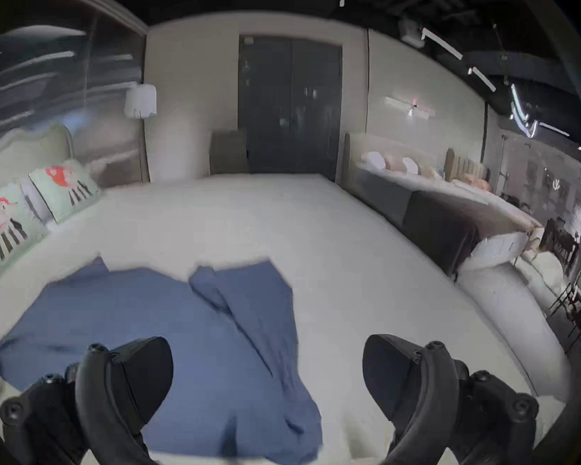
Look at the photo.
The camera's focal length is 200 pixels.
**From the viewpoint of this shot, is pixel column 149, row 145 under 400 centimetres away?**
yes

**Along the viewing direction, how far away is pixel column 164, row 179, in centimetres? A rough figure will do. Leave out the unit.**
238

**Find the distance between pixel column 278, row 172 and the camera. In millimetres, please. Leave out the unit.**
2805

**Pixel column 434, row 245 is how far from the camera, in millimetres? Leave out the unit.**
1266

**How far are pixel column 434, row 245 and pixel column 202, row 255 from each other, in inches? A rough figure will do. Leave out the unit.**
61

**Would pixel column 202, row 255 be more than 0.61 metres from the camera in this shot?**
no

